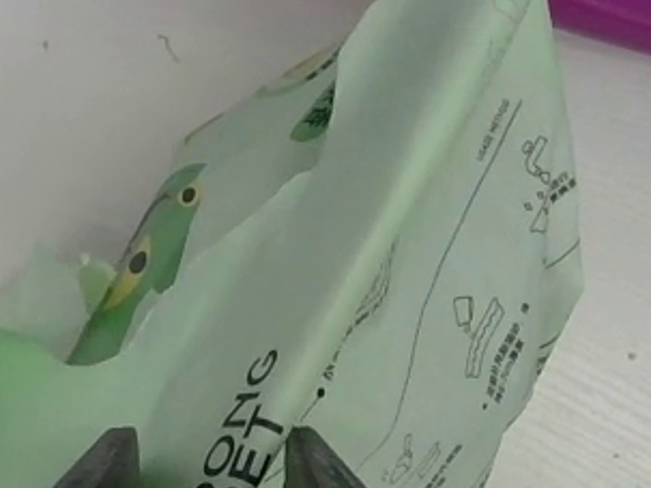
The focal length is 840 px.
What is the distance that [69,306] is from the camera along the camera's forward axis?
1.168 ft

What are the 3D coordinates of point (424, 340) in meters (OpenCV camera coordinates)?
(0.024, 0.025, 0.215)

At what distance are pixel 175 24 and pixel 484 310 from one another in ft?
0.74

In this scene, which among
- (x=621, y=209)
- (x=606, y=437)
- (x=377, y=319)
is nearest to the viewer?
(x=377, y=319)

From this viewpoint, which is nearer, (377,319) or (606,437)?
(377,319)

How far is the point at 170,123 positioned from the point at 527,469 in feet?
0.70

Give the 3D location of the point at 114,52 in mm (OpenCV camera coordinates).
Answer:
(-97, -87, 387)

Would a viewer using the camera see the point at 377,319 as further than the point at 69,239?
No

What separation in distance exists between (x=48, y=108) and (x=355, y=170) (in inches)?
9.82

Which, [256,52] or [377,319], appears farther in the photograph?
[256,52]

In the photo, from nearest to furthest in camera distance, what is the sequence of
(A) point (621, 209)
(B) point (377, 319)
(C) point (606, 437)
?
(B) point (377, 319) → (C) point (606, 437) → (A) point (621, 209)

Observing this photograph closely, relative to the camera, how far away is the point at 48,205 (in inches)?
14.54

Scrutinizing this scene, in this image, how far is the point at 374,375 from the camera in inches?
7.94

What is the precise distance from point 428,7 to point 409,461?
0.361 feet

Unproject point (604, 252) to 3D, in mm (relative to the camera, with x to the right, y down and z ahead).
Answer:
(115, 5, 365)

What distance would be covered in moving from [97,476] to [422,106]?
0.10 meters

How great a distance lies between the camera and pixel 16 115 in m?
0.38

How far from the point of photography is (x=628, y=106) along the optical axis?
381mm

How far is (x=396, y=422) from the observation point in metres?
0.21

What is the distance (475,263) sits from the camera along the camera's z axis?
0.23m

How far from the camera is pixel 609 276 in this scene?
36.3 cm

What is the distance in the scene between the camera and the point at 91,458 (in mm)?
121

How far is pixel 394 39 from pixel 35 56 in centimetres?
24.8
